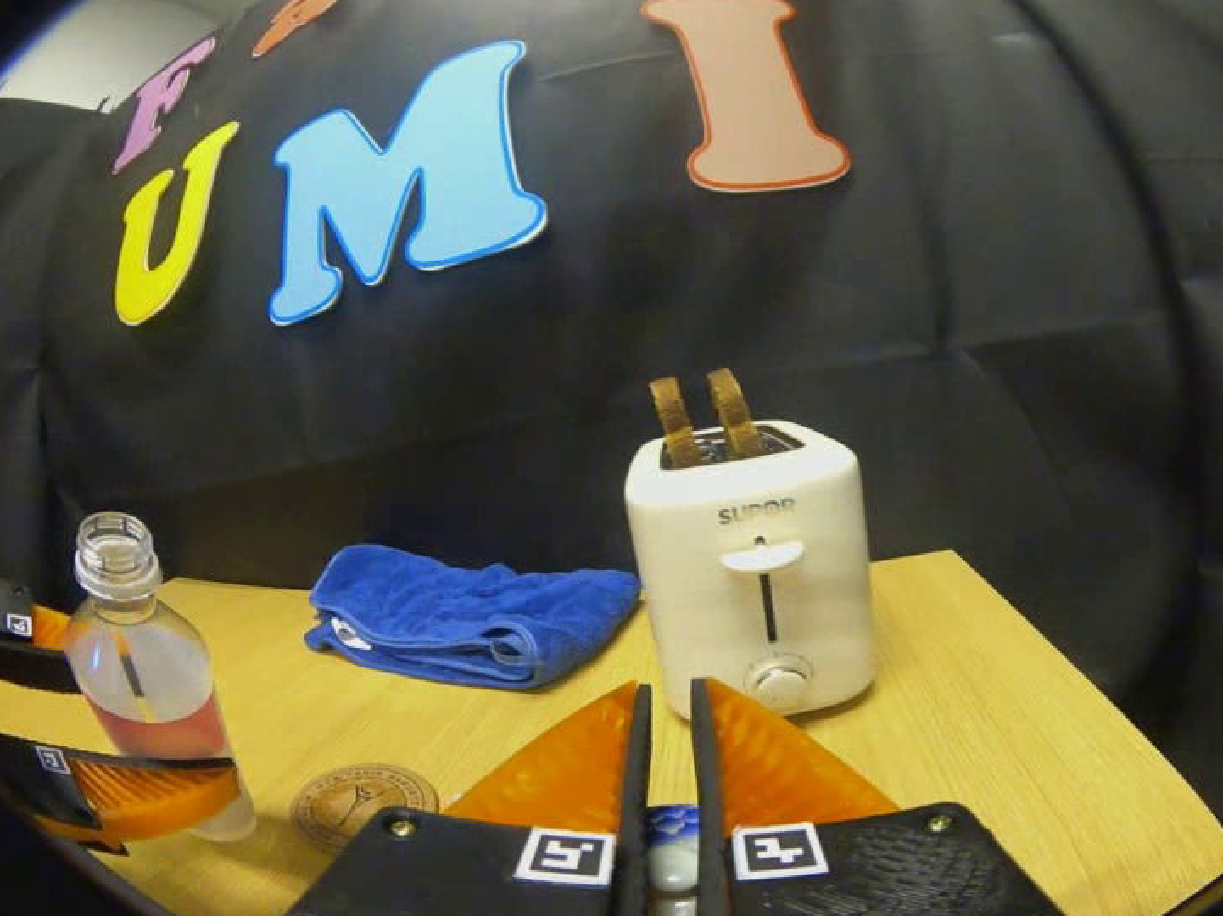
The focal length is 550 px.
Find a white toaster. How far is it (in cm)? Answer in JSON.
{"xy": [748, 526], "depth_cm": 24.4}
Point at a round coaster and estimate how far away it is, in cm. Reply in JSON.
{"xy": [348, 794], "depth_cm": 19.8}
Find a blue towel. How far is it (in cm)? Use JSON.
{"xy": [446, 625], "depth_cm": 38.7}
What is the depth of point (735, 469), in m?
0.262
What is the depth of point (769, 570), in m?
0.241
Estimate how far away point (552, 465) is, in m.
0.494
